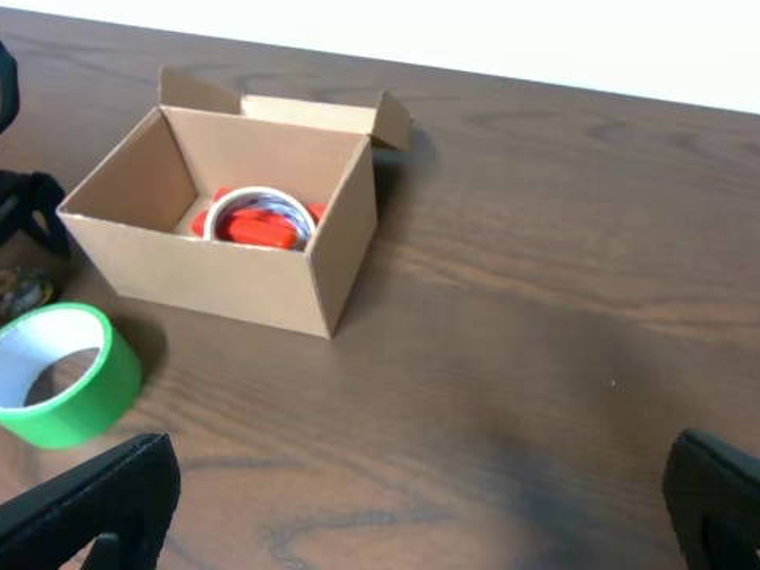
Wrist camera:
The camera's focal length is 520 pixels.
- If the box located at (220, 136) were shoved to the right across the picture, would it head toward the edge or the middle?
- The middle
- Is the box located at (220, 136)'s pixel x-coordinate less than half the image width?
- Yes
- Would it be wrong to say the green tape roll located at (65, 326) is in the right half of the picture?
- Yes
- In the camera's view, which way, left or right, should the green tape roll located at (65, 326) be pushed to move it toward the gripper?
- Right
